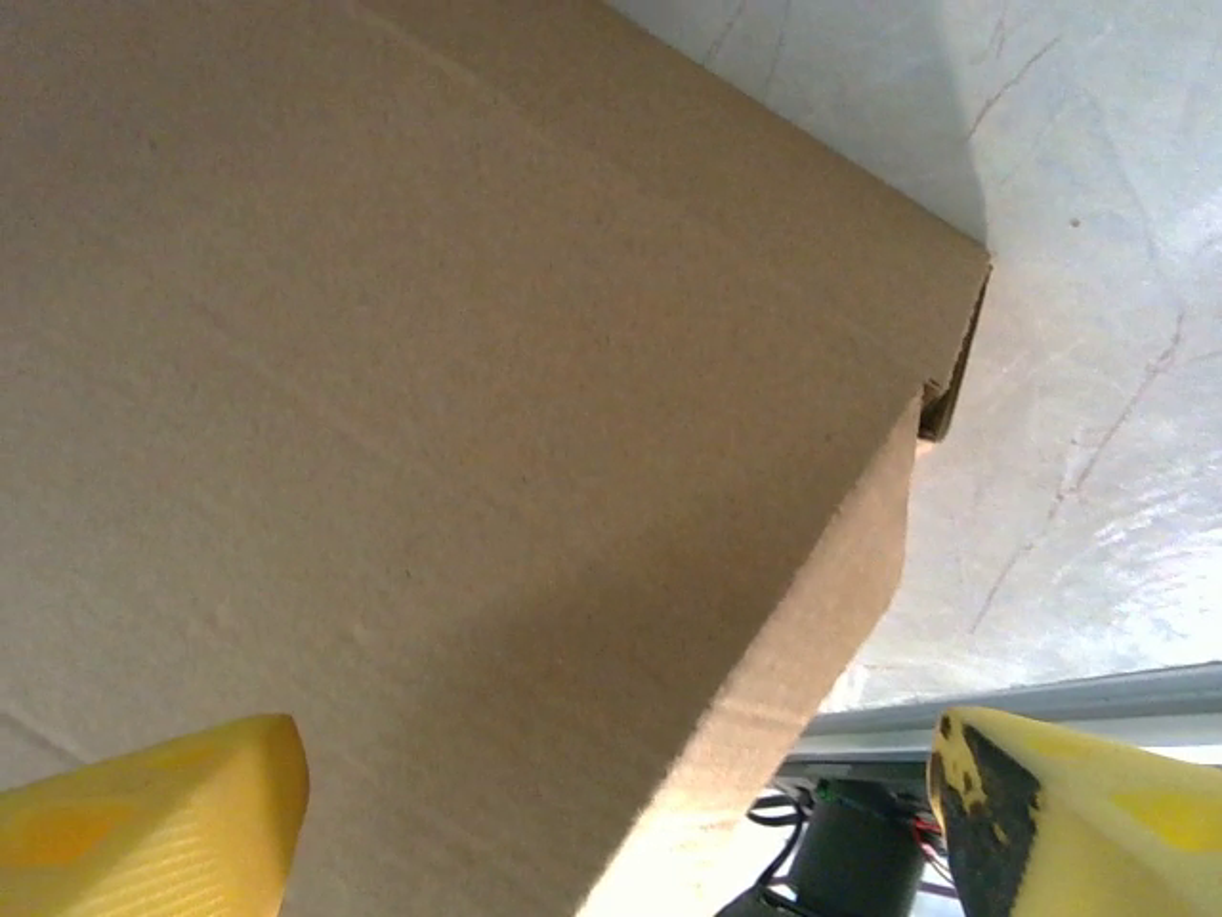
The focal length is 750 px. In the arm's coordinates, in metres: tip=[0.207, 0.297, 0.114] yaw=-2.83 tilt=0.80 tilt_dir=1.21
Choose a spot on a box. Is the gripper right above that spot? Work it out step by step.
Box: at (468, 371)
Spot straight below the gripper: (732, 544)
Error right in the image: about -0.046 m
Error up in the image: about 0.007 m
Image right, in the arm's axes = (cos(yaw), sin(yaw)) = (cos(-2.83), sin(-2.83)) = (-0.952, -0.307)
Image up, in the arm's axes = (-sin(yaw), cos(yaw)) = (0.307, -0.952)
Move = error right * image right + error up * image up = -0.046 * (-0.952, -0.307) + 0.007 * (0.307, -0.952) = (0.046, 0.007) m
Goal = tip + move = (0.207, 0.297) + (0.046, 0.007) = (0.253, 0.304) m
Length of the move = sqrt(0.046^2 + 0.007^2) = 0.047 m
Lined up (within 0.02 m)? 0.047 >= 0.02, so no
